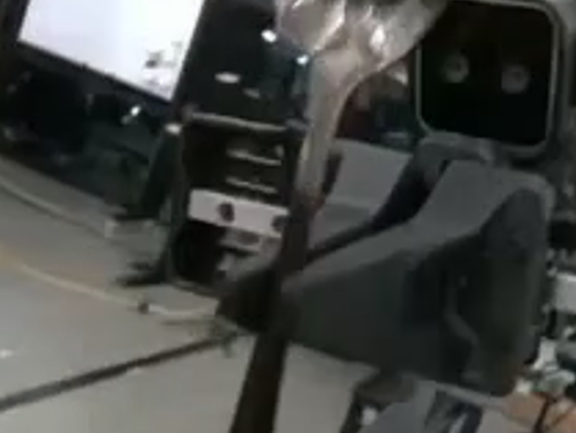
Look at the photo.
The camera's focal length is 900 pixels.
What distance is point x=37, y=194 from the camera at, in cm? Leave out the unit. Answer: 548.4
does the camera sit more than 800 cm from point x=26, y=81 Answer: No
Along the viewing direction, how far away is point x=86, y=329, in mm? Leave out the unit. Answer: 3704
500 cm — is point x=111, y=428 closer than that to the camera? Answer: Yes
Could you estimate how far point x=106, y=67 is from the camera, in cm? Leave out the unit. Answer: 557.5
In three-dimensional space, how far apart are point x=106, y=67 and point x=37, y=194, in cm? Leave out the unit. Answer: 84.9
